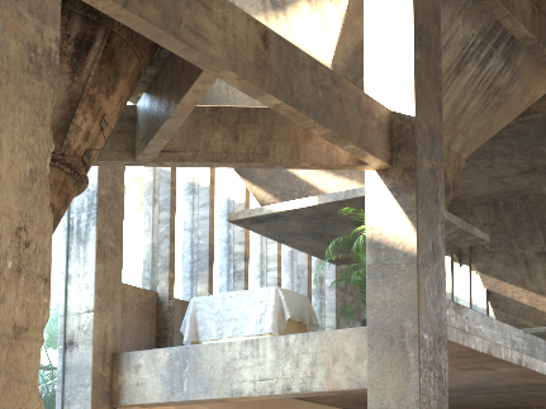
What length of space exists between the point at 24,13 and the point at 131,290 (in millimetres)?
9110

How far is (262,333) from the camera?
14.2 metres

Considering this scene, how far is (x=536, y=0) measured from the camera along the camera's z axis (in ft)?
56.2

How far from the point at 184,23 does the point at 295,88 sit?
5.88 feet

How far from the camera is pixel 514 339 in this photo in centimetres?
1502

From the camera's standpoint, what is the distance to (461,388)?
16.4 m

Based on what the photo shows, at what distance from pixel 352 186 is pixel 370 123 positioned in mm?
3594

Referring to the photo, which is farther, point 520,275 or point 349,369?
point 520,275

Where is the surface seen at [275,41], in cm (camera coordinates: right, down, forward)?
(1, -151, 1083)

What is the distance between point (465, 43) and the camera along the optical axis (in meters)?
17.1

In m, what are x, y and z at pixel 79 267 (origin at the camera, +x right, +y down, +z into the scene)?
(-2.59, 0.83, 14.81)

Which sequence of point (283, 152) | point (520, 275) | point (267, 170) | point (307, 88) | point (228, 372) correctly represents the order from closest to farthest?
1. point (307, 88)
2. point (283, 152)
3. point (228, 372)
4. point (267, 170)
5. point (520, 275)

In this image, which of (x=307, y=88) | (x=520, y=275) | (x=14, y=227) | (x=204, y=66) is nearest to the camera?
(x=14, y=227)

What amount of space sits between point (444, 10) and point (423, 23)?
3293mm

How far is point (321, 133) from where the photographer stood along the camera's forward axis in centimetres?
1158

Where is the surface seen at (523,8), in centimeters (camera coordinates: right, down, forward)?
(349, -271, 1679)

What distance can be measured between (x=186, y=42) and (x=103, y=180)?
585 cm

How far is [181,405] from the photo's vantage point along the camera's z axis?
15.2m

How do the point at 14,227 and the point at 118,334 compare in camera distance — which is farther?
the point at 118,334

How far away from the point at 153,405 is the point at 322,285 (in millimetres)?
6386

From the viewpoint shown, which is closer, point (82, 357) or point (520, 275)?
point (82, 357)

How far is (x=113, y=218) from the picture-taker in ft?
49.7

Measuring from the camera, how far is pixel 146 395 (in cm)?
1417
